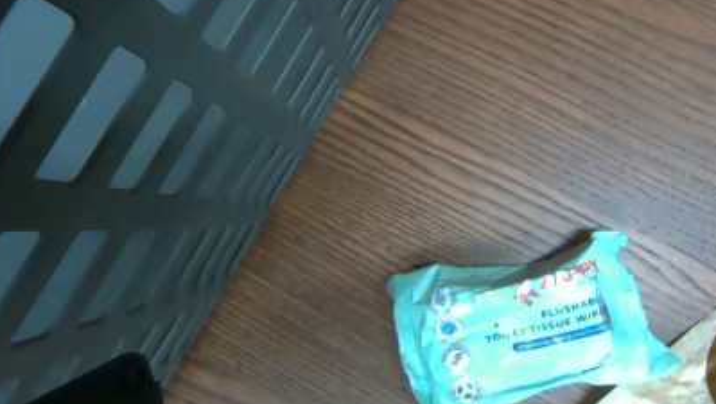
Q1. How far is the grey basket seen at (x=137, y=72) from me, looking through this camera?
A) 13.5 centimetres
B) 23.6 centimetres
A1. A

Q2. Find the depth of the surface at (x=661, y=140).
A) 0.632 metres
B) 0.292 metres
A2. B

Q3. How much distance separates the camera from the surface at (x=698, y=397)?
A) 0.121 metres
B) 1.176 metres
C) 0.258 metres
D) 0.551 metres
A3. C

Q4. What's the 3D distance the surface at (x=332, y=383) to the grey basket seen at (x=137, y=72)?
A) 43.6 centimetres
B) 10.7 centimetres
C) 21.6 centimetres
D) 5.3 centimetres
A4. C

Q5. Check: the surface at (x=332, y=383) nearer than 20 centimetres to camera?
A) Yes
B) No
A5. B

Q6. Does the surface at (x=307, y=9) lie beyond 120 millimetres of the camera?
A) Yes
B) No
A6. A

